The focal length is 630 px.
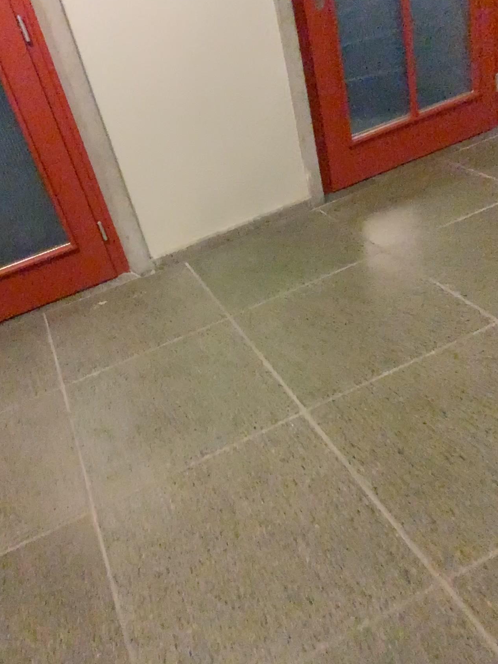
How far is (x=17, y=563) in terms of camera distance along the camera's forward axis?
5.64ft

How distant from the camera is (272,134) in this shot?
9.69ft

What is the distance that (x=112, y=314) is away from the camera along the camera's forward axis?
2737 millimetres

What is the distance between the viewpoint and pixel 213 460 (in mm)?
1878

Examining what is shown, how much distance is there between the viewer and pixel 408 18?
9.83ft

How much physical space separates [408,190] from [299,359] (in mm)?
1338

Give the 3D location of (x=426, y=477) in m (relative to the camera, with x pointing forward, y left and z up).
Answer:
(1.65, -0.46, -0.38)

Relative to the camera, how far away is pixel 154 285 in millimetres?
2877

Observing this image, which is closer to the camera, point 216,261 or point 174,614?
point 174,614

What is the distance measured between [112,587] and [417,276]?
1568mm

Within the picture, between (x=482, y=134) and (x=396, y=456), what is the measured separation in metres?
2.40

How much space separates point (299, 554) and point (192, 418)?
2.12 feet

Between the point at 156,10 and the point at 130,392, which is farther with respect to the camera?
the point at 156,10

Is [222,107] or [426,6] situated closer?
[222,107]

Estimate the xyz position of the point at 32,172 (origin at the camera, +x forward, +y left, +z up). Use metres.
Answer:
(2.72, 0.94, 0.69)

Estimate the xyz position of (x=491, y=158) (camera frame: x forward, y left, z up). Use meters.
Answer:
(3.20, -1.23, 0.89)

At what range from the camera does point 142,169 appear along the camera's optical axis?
2778 mm

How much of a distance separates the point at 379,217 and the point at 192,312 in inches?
39.1

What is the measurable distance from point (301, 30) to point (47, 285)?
1.64 meters

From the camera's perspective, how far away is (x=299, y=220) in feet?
10.0

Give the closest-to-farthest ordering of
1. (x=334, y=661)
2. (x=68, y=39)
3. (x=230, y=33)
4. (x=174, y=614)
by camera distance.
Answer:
(x=334, y=661), (x=174, y=614), (x=68, y=39), (x=230, y=33)

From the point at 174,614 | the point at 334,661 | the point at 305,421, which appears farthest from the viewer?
the point at 305,421

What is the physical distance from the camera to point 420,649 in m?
1.30
